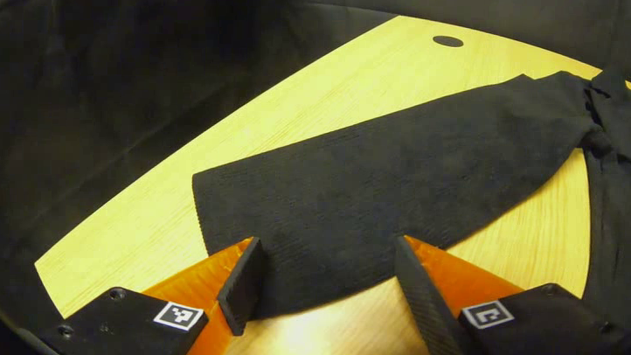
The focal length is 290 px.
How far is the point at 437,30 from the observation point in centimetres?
42.1

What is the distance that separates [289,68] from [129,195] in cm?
68.3

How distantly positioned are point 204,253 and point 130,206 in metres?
0.082

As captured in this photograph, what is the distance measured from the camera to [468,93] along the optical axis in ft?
0.821

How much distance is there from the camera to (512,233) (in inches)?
5.59

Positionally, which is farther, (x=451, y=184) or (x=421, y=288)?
(x=451, y=184)

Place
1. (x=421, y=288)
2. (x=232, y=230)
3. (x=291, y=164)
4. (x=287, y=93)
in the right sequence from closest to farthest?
1. (x=421, y=288)
2. (x=232, y=230)
3. (x=291, y=164)
4. (x=287, y=93)

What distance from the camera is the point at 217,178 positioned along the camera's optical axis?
0.641 feet

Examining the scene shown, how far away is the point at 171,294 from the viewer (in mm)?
86

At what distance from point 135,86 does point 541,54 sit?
2.436ft

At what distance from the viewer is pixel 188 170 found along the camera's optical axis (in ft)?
0.669

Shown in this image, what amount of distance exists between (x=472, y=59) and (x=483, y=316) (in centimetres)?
39.3

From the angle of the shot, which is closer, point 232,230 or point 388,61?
point 232,230

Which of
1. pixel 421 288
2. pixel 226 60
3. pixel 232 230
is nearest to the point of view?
pixel 421 288

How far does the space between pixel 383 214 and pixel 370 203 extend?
0.012 metres

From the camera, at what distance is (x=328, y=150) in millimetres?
209

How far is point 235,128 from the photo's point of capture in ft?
0.776

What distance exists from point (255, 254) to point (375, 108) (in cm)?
18.2

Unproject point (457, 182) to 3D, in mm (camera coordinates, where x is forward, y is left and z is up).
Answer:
(176, -98, -7)

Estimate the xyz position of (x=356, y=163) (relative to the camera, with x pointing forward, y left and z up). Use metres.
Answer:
(0.197, -0.029, 0.011)

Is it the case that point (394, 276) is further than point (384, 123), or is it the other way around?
point (384, 123)

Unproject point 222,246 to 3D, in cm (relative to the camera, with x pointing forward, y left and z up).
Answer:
(15.6, 5.5, -4.9)

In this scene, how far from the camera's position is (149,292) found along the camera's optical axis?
0.274 ft
